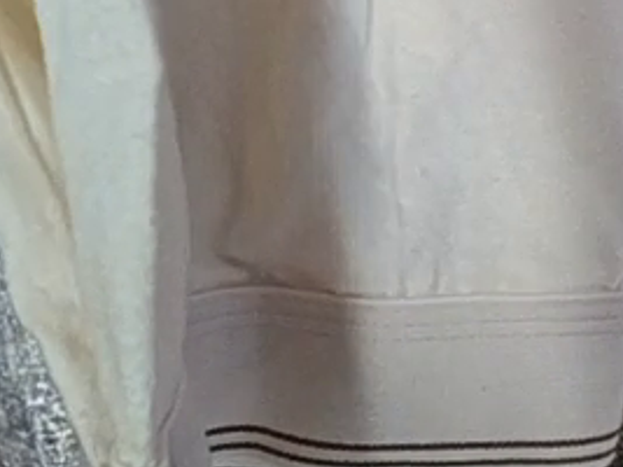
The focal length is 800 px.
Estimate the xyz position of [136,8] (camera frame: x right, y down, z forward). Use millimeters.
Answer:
(-18, -23, 79)

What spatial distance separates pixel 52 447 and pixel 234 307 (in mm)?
52

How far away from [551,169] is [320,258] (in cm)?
4.8

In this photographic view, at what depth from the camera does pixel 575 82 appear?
0.149 metres

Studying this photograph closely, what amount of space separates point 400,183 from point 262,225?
0.087 ft

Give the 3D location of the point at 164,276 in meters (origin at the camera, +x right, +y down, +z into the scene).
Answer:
(-0.016, 0.005, 0.087)

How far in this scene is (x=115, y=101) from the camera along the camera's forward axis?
0.266 feet

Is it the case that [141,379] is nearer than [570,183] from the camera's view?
Yes

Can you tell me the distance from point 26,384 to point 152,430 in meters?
0.081

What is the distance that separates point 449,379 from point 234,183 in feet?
0.193

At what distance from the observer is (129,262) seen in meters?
0.084

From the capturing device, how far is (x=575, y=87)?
0.149m

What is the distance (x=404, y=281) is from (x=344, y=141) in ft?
0.095

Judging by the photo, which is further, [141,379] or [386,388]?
[386,388]

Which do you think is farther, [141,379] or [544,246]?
[544,246]

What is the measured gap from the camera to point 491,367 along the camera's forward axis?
159 mm

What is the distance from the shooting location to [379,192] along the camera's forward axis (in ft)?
0.484

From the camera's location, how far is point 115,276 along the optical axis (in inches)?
3.32

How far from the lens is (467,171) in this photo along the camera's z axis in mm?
149

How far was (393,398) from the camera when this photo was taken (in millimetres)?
158

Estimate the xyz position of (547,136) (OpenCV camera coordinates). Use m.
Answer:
(0.046, -0.017, 0.150)
